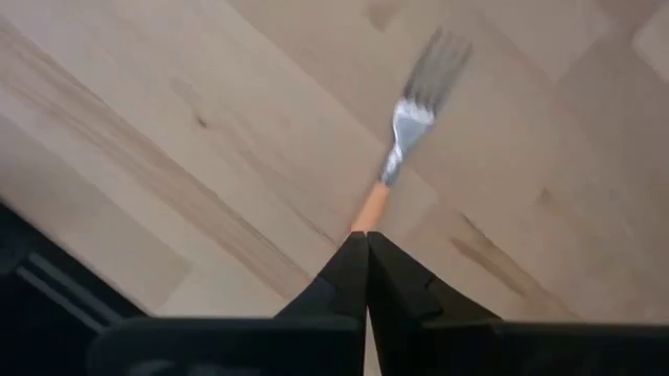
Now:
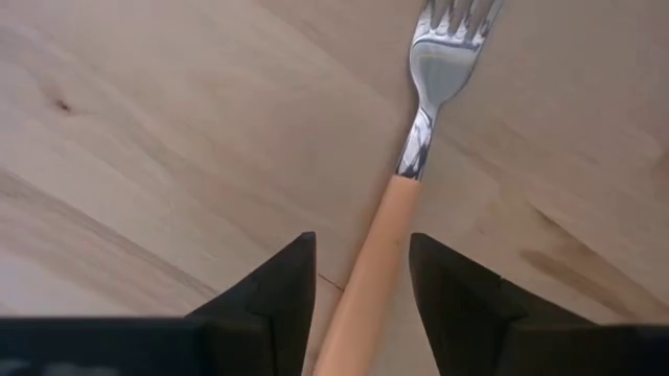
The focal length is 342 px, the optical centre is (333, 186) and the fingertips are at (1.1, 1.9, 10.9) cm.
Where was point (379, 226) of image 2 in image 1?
[365, 210]
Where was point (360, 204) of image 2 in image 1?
[355, 196]
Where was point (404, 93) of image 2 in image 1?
[387, 133]
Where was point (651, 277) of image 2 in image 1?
[533, 268]
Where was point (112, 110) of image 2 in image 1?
[228, 128]
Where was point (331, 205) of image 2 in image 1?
[339, 194]
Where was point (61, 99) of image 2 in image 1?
[200, 117]
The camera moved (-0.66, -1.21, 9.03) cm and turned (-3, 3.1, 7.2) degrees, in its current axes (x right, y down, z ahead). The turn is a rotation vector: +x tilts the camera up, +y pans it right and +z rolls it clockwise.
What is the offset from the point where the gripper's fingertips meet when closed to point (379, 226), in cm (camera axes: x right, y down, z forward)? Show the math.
In image 1: (365, 210)
Lens distortion: small
With the camera's turn undone = (365, 210) rotated by (3, -3.1, -7.2) degrees = (348, 189)
Disparity in y = 189 - 226 = -37 px
Pixels from centre = 189 - 186 = 3 px
Depth = (focal length * move down - pixels from centre * move ahead) / disparity = (342 * (-1.21) - 3 * 9.03) / (-37) = (-413.82 - 27.09) / (-37) = -440.91 / (-37) = 11.9 cm
Right of the camera = (x - centre x) * depth / focal length = (379 - 333) * 11.9 / 342 = 1.6 cm
Down from the camera = (y - centre y) * depth / focal length = (226 - 186) * 11.9 / 342 = 1.4 cm
From the fingertips = (right, down, depth) - fingertips = (1.6, 1.4, 11.9) - (1.1, 1.9, 10.9) = (0.5, -0.5, 1.0) cm
Would the fingertips close on that exact spot? maybe
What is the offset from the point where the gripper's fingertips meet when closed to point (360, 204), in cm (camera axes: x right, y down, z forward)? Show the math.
In image 1: (355, 196)
Lens distortion: small
With the camera's turn undone = (355, 196) rotated by (3, -3.1, -7.2) degrees = (336, 176)
Disparity in y = 176 - 204 = -28 px
Pixels from centre = 176 - 186 = -10 px
Depth = (focal length * move down - pixels from centre * move ahead) / disparity = (342 * (-1.21) - (-10) * 9.03) / (-28) = (-413.82 - (-90.3)) / (-28) = -323.52 / (-28) = 11.6 cm
Right of the camera = (x - centre x) * depth / focal length = (360 - 333) * 11.6 / 342 = 0.9 cm
Down from the camera = (y - centre y) * depth / focal length = (204 - 186) * 11.6 / 342 = 0.6 cm
From the fingertips = (right, down, depth) - fingertips = (0.9, 0.6, 11.6) - (1.1, 1.9, 10.9) = (-0.2, -1.3, 0.7) cm
Would the fingertips close on that exact spot? maybe
